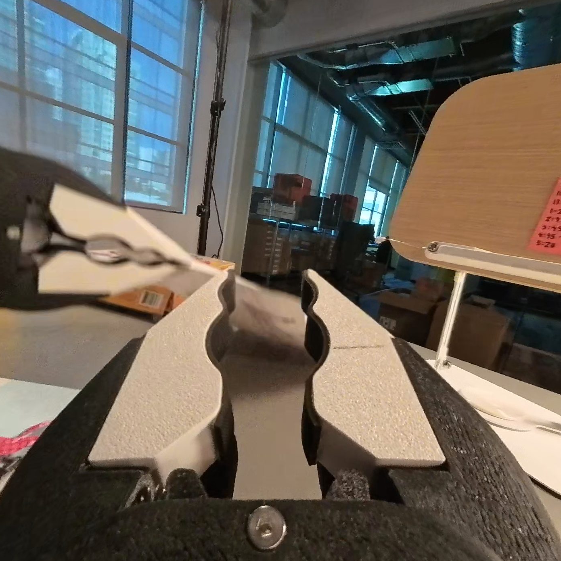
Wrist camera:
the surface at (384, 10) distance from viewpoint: 2.717 meters.
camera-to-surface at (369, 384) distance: 0.079 meters.
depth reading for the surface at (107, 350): 0.346 meters.
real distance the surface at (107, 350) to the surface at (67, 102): 3.180 meters.
